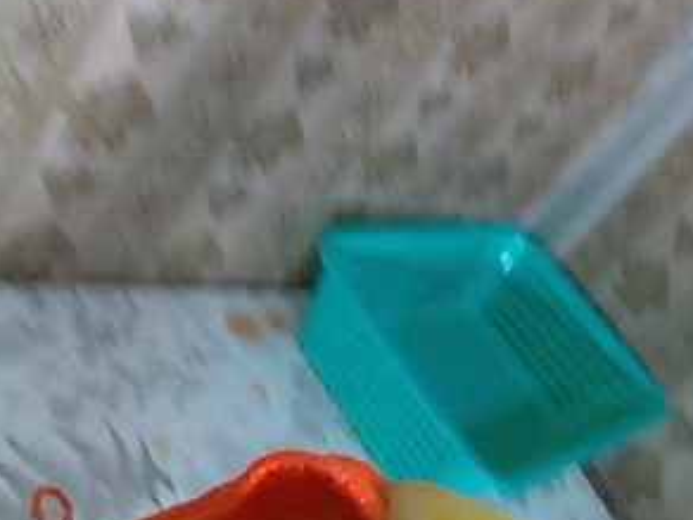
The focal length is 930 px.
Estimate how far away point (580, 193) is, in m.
1.011
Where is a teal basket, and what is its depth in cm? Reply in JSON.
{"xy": [480, 362], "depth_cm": 97.0}
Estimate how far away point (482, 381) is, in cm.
94.7
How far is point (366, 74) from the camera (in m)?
0.727
